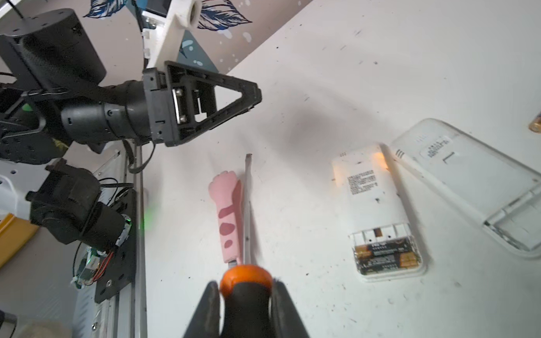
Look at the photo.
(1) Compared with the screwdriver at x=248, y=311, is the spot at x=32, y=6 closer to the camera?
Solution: No
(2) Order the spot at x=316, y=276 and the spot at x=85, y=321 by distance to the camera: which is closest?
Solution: The spot at x=316, y=276
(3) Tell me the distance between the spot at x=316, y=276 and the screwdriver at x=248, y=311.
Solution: 20.4 cm
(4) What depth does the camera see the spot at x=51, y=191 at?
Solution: 34.1 cm
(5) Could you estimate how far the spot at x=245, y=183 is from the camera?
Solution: 38.5 cm
